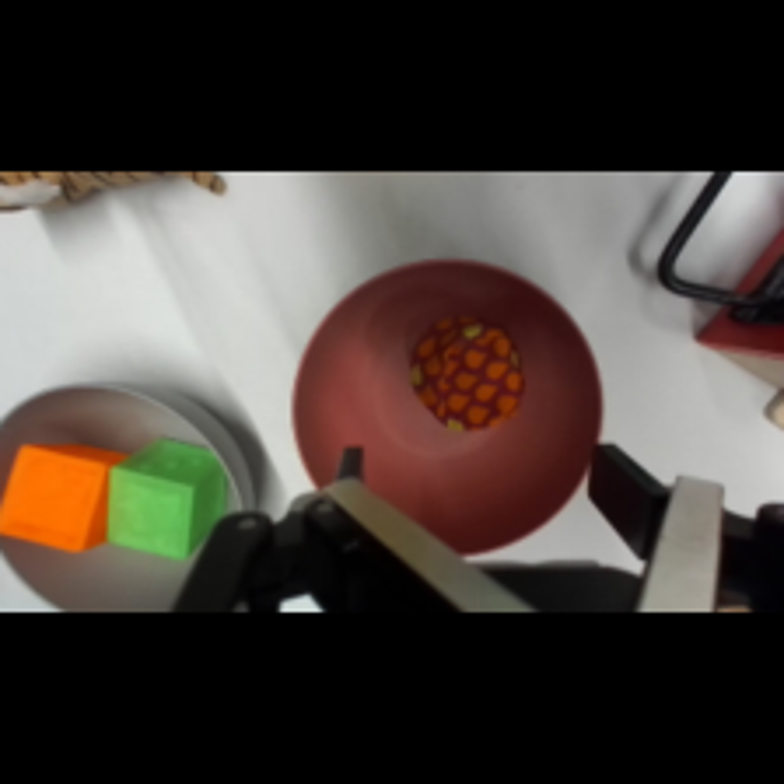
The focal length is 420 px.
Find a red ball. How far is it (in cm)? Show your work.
Position in the image: (467, 372)
Endpoints: (411, 374), (519, 374)
Apparent size = 519 - 411 = 108 px
True size ~ 6.7 cm
Distance from the camera = focal length * true size / apparent size = 420 * 6.7 / 108 = 26.1 cm
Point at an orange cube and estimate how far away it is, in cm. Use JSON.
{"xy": [57, 495], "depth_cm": 26.4}
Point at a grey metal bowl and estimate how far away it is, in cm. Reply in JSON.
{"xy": [236, 446], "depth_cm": 29.3}
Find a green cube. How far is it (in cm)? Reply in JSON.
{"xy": [162, 498], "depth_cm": 27.4}
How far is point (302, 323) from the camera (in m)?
0.295
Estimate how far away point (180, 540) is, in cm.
28.0
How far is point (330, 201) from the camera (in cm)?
27.4
